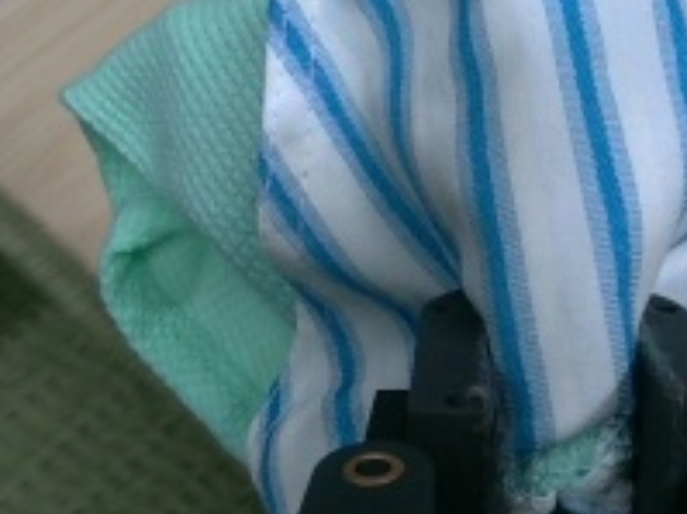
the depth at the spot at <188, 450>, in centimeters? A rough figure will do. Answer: 31 cm.
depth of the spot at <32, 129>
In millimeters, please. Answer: 398 mm.
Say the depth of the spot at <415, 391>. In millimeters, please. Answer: 79 mm.
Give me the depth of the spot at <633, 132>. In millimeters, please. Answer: 85 mm.
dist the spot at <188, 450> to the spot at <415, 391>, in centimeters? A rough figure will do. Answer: 24 cm.
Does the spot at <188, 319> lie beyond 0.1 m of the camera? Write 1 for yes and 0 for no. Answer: 1
